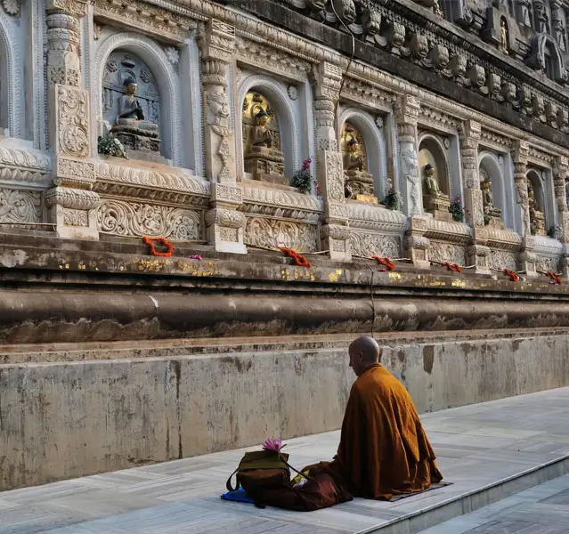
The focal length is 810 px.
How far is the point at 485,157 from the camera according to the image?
16.2 meters

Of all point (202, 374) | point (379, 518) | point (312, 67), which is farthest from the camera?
point (312, 67)

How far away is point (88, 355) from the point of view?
7.15 m

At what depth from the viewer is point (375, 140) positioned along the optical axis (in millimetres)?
13109

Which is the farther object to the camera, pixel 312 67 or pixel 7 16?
pixel 312 67

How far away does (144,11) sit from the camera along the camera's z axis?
927 centimetres

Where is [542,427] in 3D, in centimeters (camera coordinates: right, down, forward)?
(288, 179, 904)

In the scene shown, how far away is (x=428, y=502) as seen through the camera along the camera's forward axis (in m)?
5.34

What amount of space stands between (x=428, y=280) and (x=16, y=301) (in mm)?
6586

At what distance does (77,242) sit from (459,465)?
3.98 metres

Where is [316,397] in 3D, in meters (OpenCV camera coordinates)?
(0.36, 1.45, 9.02)

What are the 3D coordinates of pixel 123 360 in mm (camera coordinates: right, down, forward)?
(-1425, 830, 7168)

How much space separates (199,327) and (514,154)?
1080 centimetres

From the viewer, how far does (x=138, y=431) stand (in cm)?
715

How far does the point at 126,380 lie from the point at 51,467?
998 mm

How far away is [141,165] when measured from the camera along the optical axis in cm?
896

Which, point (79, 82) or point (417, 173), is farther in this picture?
point (417, 173)

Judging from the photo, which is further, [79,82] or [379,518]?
[79,82]

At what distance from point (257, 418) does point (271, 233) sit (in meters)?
2.99

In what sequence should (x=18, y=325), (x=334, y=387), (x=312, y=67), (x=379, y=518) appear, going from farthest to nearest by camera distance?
(x=312, y=67), (x=334, y=387), (x=18, y=325), (x=379, y=518)

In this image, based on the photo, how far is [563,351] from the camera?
14484 mm

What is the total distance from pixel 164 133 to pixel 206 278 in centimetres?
229

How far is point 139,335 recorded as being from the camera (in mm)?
7598
